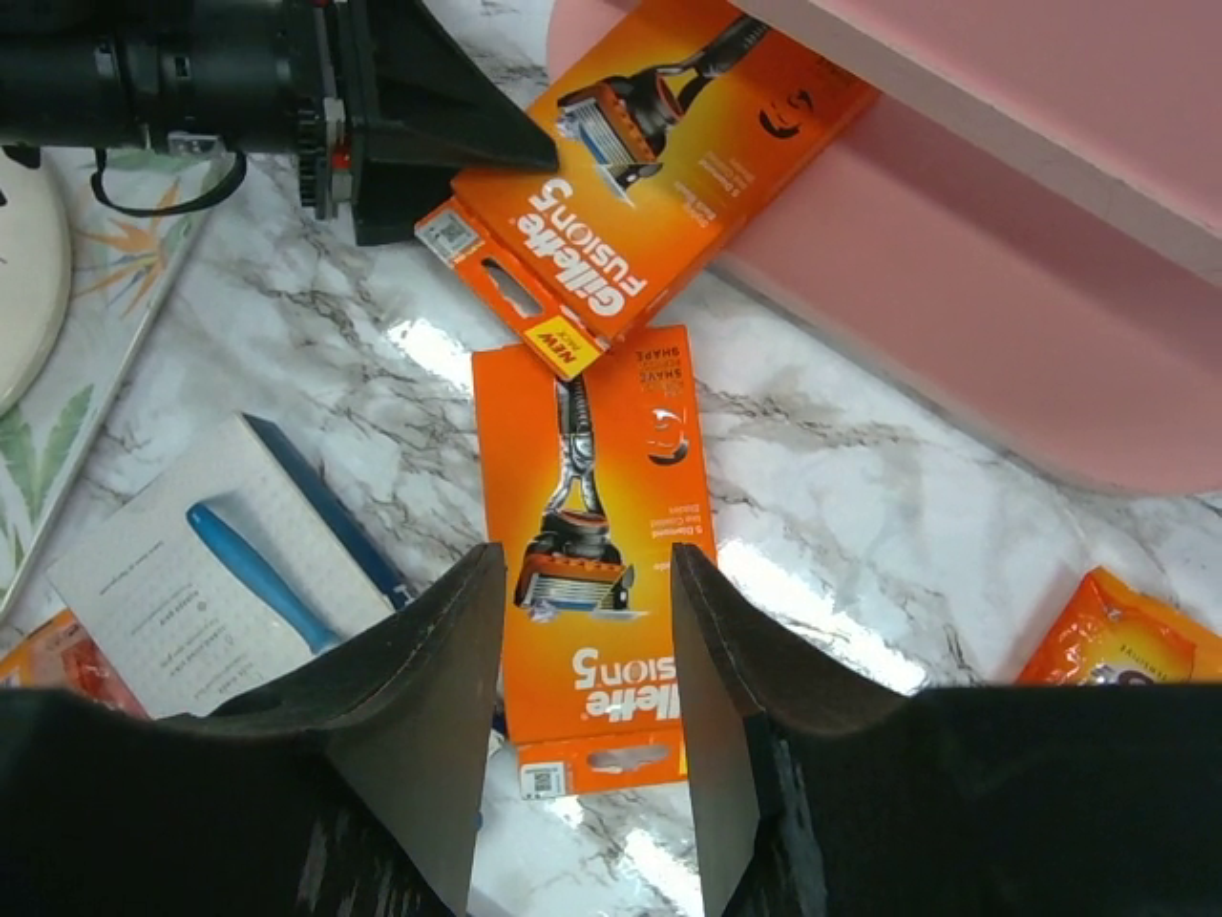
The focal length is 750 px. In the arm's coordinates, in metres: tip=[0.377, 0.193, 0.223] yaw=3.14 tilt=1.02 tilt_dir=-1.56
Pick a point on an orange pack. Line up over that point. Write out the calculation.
Orange pack: at (690, 115)
Going straight down, the gripper lands at: (616, 570)
Error right in the image ≈ 0.035 m
Error up in the image ≈ 0.190 m
Image right, in the arm's axes = (cos(yaw), sin(yaw)) = (cos(3.14), sin(3.14)) = (-1.000, 0.002)
Image up, in the arm's axes = (-sin(yaw), cos(yaw)) = (-0.002, -1.000)
Move = error right * image right + error up * image up = 0.035 * (-1.000, 0.002) + 0.190 * (-0.002, -1.000) = (-0.035, -0.190) m
New position = tip + move = (0.377, 0.193) + (-0.035, -0.190) = (0.342, 0.003) m
Length of the move = sqrt((-0.035)^2 + (-0.190)^2) = 0.193 m
Lined up to begin with (within 0.02 m)? 0.193 >= 0.02, so no
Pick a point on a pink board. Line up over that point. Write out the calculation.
Pink board: at (1072, 344)
Going straight down, the gripper lands at: (616, 570)
Error right in the image ≈ 0.203 m
Error up in the image ≈ 0.095 m
Image right, in the arm's axes = (cos(yaw), sin(yaw)) = (cos(3.14), sin(3.14)) = (-1.000, 0.002)
Image up, in the arm's axes = (-sin(yaw), cos(yaw)) = (-0.002, -1.000)
Move = error right * image right + error up * image up = 0.203 * (-1.000, 0.002) + 0.095 * (-0.002, -1.000) = (-0.203, -0.095) m
New position = tip + move = (0.377, 0.193) + (-0.203, -0.095) = (0.174, 0.098) m
Length of the move = sqrt((-0.203)^2 + (-0.095)^2) = 0.224 m
Lined up to begin with (within 0.02 m)? 0.224 >= 0.02, so no
